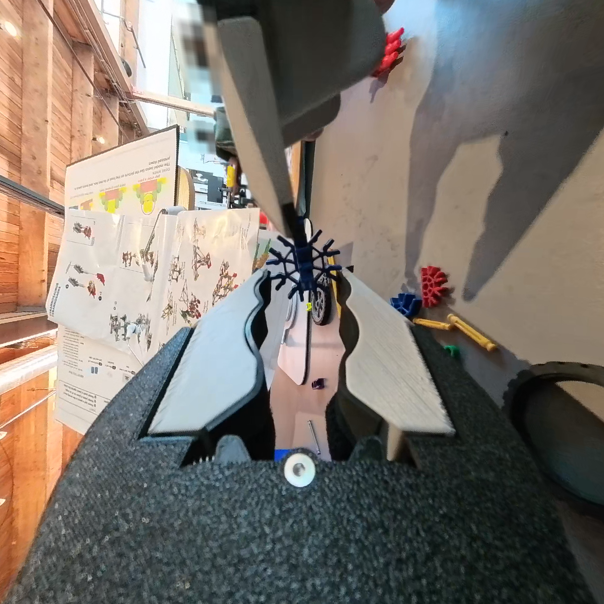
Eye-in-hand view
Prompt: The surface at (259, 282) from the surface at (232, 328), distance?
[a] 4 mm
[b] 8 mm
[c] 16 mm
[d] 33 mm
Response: [d] 33 mm

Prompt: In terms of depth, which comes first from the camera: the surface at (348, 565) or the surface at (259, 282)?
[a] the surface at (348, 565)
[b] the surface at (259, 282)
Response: [a] the surface at (348, 565)

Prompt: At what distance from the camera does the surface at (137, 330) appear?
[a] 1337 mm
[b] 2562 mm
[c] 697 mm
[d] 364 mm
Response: [d] 364 mm

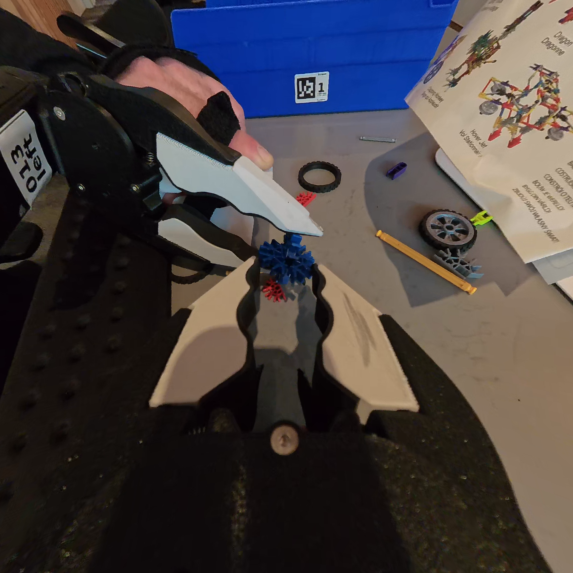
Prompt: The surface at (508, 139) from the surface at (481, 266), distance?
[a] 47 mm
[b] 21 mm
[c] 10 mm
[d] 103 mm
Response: [d] 103 mm

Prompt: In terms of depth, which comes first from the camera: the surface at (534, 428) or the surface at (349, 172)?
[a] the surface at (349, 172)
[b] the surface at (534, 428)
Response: [b] the surface at (534, 428)

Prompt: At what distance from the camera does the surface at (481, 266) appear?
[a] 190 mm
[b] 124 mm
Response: [a] 190 mm

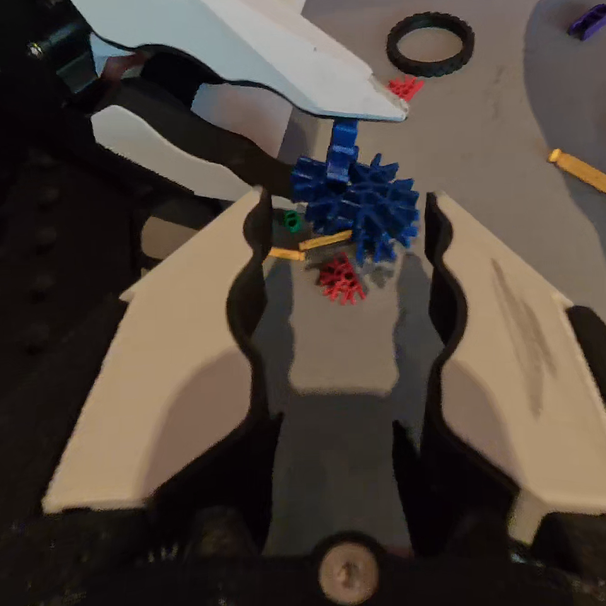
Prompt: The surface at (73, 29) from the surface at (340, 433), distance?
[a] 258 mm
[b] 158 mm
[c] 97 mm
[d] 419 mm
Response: [b] 158 mm

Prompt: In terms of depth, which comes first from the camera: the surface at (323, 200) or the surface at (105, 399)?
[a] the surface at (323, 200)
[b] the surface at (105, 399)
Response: [b] the surface at (105, 399)

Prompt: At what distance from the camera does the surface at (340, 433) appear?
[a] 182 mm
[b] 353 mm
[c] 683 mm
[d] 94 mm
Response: [a] 182 mm

